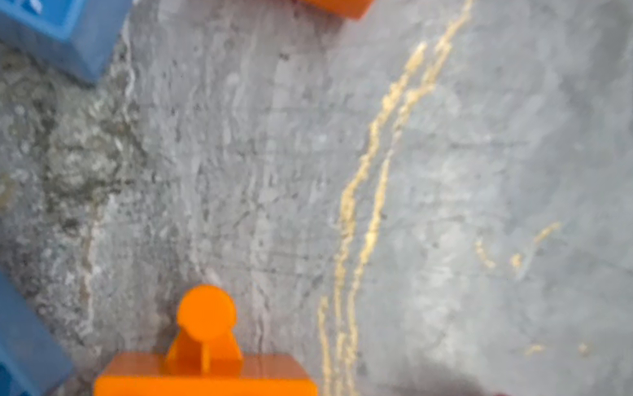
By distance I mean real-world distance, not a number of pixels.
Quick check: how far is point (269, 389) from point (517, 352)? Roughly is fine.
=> I get 5 centimeters.
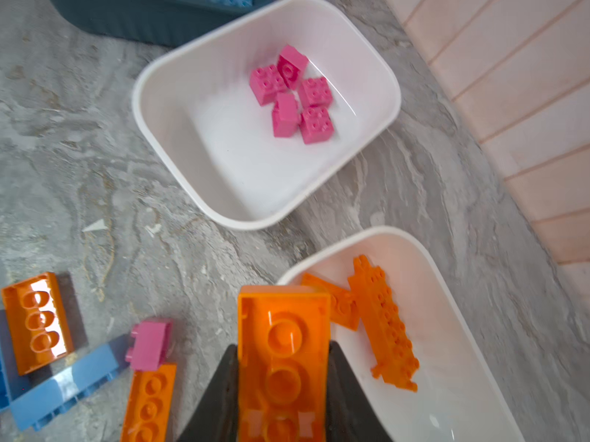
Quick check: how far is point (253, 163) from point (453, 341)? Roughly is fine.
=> I get 25 centimeters.
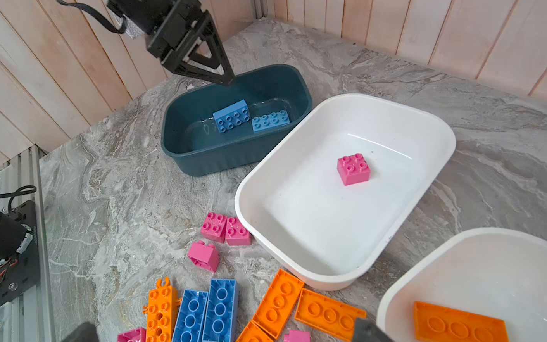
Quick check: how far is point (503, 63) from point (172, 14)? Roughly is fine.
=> I get 49 centimeters.
